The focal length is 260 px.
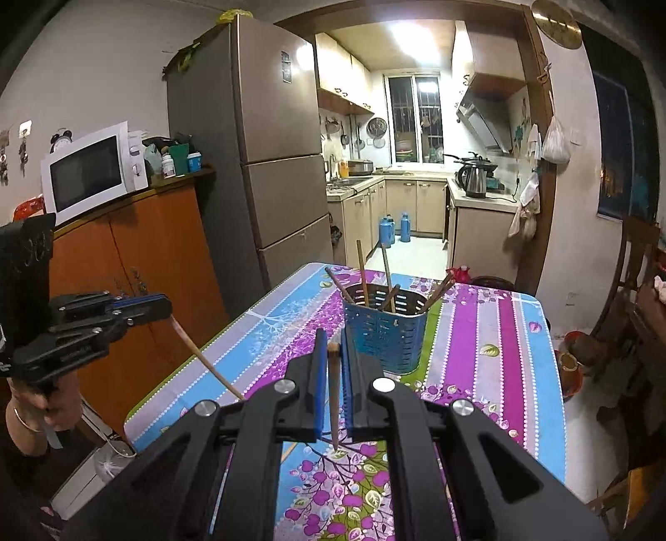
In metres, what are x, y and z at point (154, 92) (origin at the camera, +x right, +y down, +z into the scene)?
(-0.955, -0.971, 0.822)

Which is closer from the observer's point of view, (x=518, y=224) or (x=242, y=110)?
(x=242, y=110)

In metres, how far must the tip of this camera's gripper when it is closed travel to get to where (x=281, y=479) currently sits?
0.31

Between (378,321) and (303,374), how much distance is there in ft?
1.06

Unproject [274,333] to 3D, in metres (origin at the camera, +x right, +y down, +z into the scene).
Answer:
(-0.142, 0.137, 0.581)

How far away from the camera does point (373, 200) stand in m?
2.55

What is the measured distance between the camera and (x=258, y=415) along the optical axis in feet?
0.21

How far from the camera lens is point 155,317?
0.17m

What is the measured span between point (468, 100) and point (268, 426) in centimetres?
248.5

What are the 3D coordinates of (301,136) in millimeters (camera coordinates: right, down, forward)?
(-159, -670, 1095)

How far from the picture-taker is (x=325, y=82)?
5.340ft

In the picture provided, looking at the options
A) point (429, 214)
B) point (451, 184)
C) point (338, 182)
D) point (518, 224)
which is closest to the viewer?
point (518, 224)

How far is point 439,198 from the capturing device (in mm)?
2785

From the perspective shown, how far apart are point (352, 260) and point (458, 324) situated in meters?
1.63

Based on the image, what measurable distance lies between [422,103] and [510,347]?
352.2 centimetres

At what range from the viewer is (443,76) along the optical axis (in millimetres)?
2393

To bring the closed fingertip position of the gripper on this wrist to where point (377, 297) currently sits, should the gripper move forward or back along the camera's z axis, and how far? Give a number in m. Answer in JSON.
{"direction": "forward", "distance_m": 0.331}

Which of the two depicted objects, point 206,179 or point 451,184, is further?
point 451,184

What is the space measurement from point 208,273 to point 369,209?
1777 millimetres

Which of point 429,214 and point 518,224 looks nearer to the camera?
point 518,224

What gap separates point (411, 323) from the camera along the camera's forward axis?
14.89 inches

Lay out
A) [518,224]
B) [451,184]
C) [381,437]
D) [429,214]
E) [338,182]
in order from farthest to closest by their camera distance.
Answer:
[429,214], [338,182], [451,184], [518,224], [381,437]

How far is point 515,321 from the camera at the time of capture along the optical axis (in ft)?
1.67

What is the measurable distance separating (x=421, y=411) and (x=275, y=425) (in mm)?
43

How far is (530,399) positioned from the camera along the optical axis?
319 mm

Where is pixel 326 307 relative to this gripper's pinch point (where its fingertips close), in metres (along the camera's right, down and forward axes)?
(-0.021, 0.046, 0.530)

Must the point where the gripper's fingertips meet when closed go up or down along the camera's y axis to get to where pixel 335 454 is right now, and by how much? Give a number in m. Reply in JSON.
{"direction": "down", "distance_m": 0.229}
